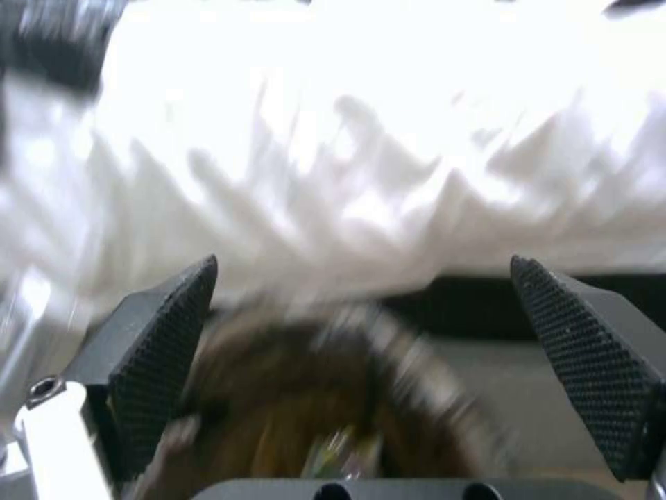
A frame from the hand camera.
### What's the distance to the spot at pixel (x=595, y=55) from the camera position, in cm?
34.7

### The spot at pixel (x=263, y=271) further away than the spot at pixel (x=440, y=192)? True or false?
true

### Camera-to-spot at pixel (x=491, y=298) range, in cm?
46.7

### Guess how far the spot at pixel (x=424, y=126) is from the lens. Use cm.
37.1

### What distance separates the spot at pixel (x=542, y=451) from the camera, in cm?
56.4

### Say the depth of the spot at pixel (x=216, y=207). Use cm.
42.5

